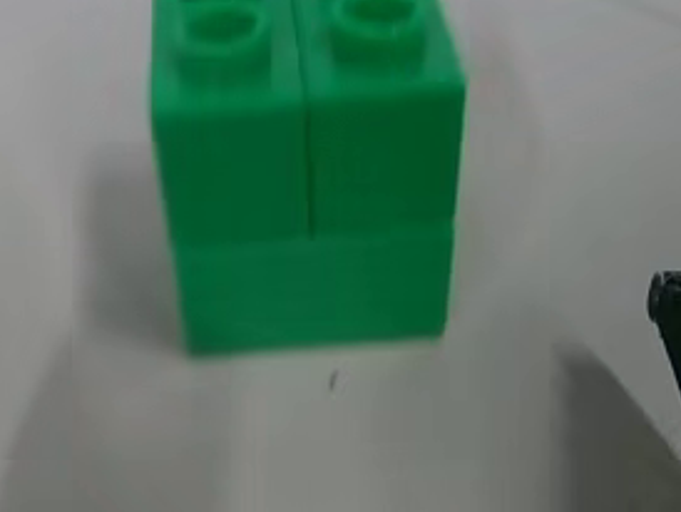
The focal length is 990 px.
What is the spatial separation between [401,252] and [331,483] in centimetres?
2.6

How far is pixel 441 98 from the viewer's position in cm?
9.4

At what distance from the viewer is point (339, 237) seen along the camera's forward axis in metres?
0.105

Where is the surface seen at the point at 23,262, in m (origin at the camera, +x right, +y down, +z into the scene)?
(-0.043, 0.001, 0.129)

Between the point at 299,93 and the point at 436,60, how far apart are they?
0.014 metres

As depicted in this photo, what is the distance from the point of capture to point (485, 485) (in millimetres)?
106

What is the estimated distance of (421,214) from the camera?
10.4 cm

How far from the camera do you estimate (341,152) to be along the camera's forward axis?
0.320 ft

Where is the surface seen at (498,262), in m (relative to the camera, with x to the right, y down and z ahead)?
(0.020, 0.001, 0.129)

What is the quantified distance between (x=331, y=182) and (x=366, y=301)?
0.062 feet

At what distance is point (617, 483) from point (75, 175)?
0.085m

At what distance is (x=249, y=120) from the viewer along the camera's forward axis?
0.307 feet

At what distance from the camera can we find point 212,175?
0.321 feet

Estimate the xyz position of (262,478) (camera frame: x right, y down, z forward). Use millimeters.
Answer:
(-9, 24, 106)

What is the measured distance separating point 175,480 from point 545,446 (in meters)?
0.040

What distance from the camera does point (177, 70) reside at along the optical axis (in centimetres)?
9.5

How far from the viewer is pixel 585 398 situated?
0.114 meters

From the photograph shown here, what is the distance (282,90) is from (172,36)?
1.4cm
